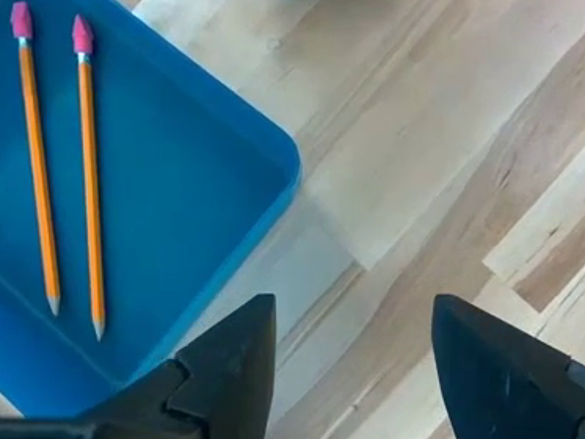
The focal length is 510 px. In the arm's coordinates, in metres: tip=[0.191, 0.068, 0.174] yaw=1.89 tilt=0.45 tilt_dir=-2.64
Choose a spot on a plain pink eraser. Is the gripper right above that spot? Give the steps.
Plain pink eraser: at (82, 29)
Spot straight below the gripper: (365, 295)
Offset right in the image ≈ -0.175 m
Offset up in the image ≈ 0.167 m
Image right, in the arm's axes = (cos(yaw), sin(yaw)) = (cos(1.89), sin(1.89)) = (-0.314, 0.949)
Image up, in the arm's axes = (-sin(yaw), cos(yaw)) = (-0.949, -0.314)
Move = offset right * image right + offset up * image up = -0.175 * (-0.314, 0.949) + 0.167 * (-0.949, -0.314) = (-0.104, -0.219) m
Target = tip + move = (0.191, 0.068) + (-0.104, -0.219) = (0.087, -0.151) m
Length of the move = sqrt((-0.104)^2 + (-0.219)^2) = 0.242 m
Lined up (within 0.02 m)? 0.242 >= 0.02, so no
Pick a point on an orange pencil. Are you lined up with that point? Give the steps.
Orange pencil: at (19, 14)
Spot straight below the gripper: (365, 295)
Offset right in the image ≈ -0.218 m
Offset up in the image ≈ 0.179 m
Image right, in the arm's axes = (cos(yaw), sin(yaw)) = (cos(1.89), sin(1.89)) = (-0.314, 0.949)
Image up, in the arm's axes = (-sin(yaw), cos(yaw)) = (-0.949, -0.314)
Move = offset right * image right + offset up * image up = -0.218 * (-0.314, 0.949) + 0.179 * (-0.949, -0.314) = (-0.101, -0.263) m
Target = tip + move = (0.191, 0.068) + (-0.101, -0.263) = (0.090, -0.195) m
Length of the move = sqrt((-0.101)^2 + (-0.263)^2) = 0.282 m
Lined up (within 0.02 m)? 0.282 >= 0.02, so no
